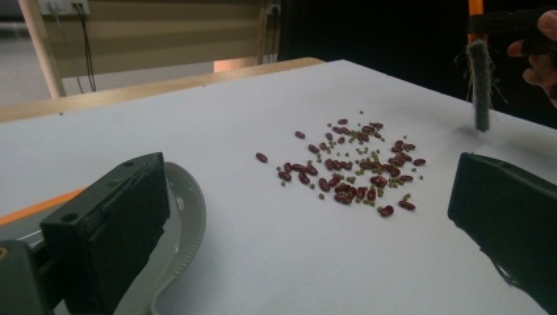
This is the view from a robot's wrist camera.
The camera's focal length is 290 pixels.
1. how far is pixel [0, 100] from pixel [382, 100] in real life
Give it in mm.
Approximately 2291 mm.
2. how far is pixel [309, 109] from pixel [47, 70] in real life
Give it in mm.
Approximately 1385 mm.
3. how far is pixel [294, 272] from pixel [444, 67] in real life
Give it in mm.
Approximately 926 mm.
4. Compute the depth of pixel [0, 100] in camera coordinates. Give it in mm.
Approximately 1755 mm.
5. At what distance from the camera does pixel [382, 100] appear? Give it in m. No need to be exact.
Approximately 0.51 m.
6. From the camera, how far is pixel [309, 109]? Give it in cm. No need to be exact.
Approximately 44 cm.
